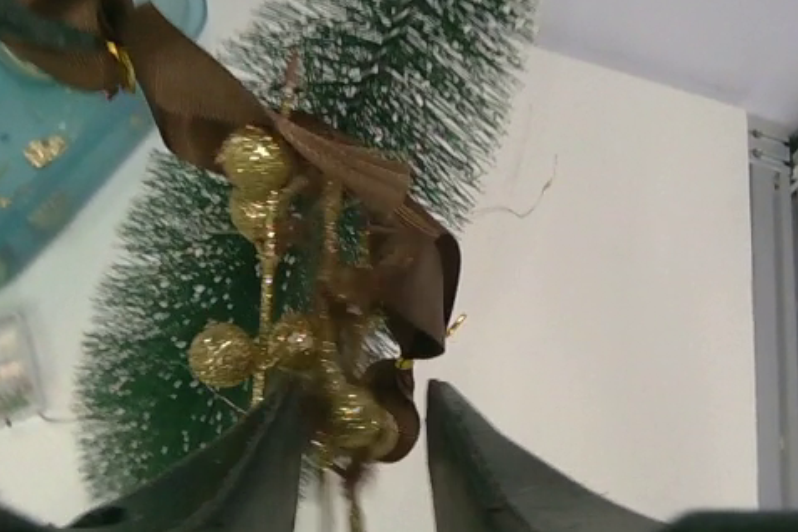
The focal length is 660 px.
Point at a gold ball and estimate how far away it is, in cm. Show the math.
Pixel: (256, 163)
Edge pixels: (230, 136), (280, 187)
Span in the image = √((280 - 230)² + (187 - 136)²) = 71 px
Physical span ≈ 1.5 cm
Depth = focal length · physical span / span in the image = 660 · 1.5 / 71 = 13.9 cm
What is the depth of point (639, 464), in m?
0.472
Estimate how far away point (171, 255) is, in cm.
22.1
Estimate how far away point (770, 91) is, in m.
0.669
